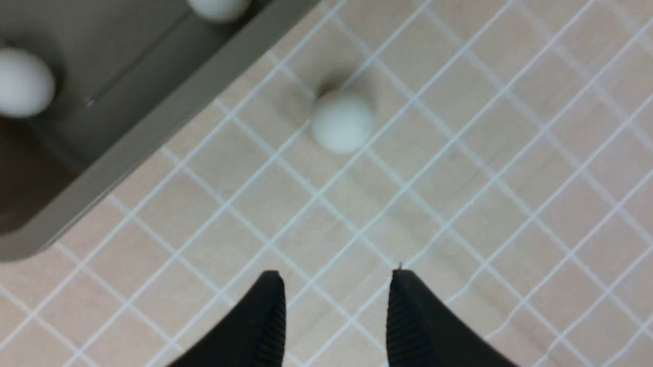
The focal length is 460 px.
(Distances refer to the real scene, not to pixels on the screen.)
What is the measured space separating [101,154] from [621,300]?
0.369 meters

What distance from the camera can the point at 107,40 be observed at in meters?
0.290

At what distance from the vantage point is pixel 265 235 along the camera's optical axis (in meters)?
0.308

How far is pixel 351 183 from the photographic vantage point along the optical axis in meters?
0.310

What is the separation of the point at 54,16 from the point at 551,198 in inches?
13.58

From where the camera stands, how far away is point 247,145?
303 mm

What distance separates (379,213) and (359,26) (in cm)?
12.5

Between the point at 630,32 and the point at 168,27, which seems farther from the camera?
the point at 630,32

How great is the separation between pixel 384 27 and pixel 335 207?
0.123m

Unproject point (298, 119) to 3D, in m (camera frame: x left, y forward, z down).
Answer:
(0.020, 0.304, -0.047)

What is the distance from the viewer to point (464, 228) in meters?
0.317

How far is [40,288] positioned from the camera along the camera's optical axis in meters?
0.301

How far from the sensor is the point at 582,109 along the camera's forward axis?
0.318m

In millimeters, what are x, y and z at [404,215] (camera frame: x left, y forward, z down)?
(-52, 313, 18)

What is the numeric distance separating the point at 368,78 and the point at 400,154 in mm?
55

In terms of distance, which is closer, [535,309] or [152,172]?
[152,172]

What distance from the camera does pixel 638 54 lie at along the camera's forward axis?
319 mm

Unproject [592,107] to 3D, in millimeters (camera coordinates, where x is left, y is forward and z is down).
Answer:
(-181, 318, -56)

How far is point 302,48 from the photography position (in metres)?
0.302

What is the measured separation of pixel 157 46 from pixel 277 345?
0.857 feet
